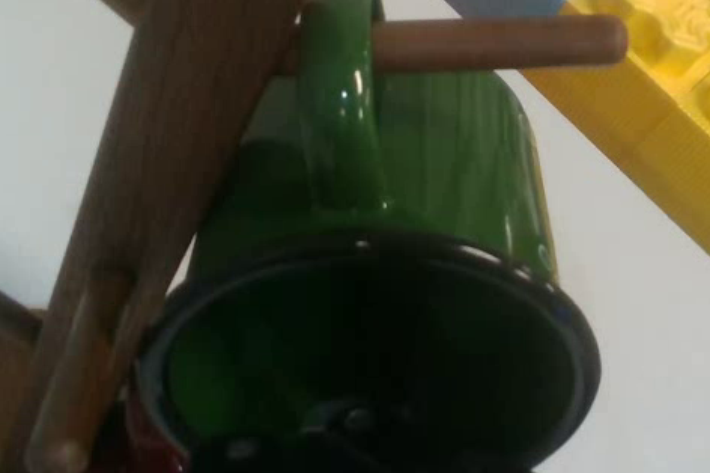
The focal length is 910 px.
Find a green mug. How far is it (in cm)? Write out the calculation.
Pixel: (409, 180)
Endpoints: (221, 187), (599, 366)
Size in pixels = sqrt((599 - 221)^2 + (366 - 187)^2) = 418 px
Physical size ≈ 8.2 cm
Distance = focal length * physical size / size in pixels = 910 * 8.2 / 418 = 17.9 cm
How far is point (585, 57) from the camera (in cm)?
15.9
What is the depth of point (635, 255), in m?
0.583
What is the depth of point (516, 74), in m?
0.631
